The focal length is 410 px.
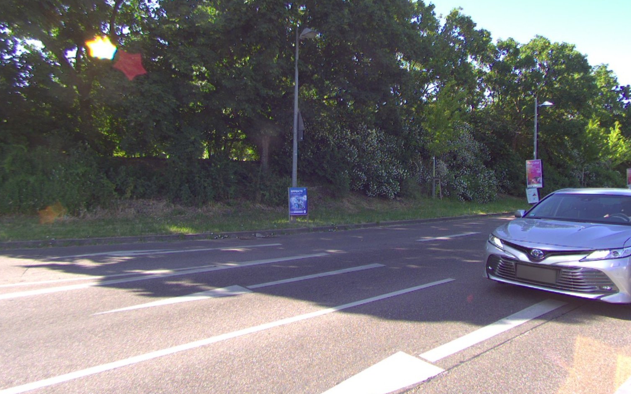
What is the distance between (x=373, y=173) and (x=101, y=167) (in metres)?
12.6

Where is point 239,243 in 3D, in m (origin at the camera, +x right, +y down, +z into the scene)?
(-1.83, 1.09, 10.00)

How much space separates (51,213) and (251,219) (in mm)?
5837

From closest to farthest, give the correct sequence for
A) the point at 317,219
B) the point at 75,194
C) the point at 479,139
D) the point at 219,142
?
the point at 75,194, the point at 317,219, the point at 219,142, the point at 479,139

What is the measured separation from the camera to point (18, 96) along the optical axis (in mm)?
14514

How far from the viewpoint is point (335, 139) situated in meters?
21.8

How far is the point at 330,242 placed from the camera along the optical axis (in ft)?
34.6

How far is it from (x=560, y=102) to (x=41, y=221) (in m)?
30.5

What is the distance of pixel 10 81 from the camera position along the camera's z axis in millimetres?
13108

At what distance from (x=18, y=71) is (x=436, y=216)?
16967 mm

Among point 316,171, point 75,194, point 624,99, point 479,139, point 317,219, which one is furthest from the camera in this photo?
point 624,99

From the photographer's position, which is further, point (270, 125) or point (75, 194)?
point (270, 125)

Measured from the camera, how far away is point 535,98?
2863 cm

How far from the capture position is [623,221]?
5.72m

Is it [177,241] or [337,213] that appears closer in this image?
[177,241]

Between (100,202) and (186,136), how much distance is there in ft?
10.7

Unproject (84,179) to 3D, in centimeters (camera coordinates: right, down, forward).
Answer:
(-704, -50, 1241)

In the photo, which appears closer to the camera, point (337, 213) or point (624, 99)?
point (337, 213)

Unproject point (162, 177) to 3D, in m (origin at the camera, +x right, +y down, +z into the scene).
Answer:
(-5.65, -0.69, 15.14)

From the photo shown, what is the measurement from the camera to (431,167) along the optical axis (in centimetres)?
2520

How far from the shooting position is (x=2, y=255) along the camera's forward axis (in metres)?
8.00

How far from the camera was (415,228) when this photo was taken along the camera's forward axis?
13.9 m

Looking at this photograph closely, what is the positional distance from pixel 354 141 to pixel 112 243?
52.3 ft
